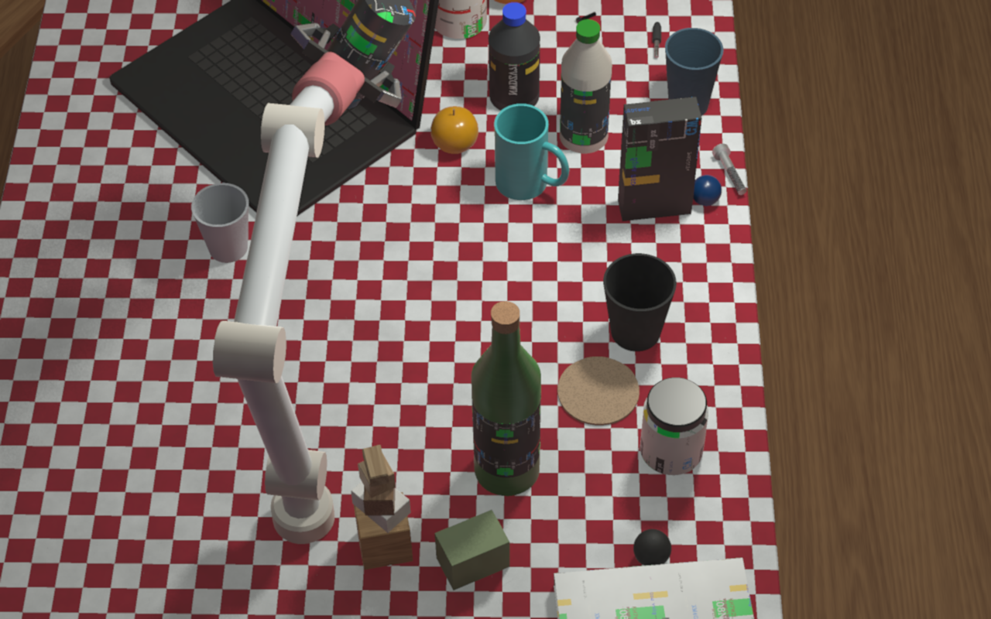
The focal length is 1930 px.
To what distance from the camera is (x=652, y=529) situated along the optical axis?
2.146 metres

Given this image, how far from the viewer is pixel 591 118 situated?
2.476m

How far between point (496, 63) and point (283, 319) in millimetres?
444

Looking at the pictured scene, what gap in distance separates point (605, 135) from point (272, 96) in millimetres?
448

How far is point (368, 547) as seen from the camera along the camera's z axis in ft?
6.964

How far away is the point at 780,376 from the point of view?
3056 mm

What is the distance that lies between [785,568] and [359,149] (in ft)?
2.975

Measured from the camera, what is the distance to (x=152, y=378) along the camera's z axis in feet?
7.612

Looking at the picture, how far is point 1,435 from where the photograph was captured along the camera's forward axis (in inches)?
89.51

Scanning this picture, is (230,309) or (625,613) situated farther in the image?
(230,309)

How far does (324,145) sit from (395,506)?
0.617 metres

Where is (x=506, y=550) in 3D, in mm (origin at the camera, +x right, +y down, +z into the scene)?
(12, 266, 2129)

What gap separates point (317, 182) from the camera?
248.8 centimetres

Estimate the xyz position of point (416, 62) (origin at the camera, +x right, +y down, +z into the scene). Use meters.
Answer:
(-0.101, -0.317, 2.477)

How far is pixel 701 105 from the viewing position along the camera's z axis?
254.3 cm

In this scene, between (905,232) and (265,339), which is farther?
(905,232)

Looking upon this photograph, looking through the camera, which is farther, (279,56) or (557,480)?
(279,56)

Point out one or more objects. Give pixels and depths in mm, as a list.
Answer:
- block (472, 549): 2111 mm
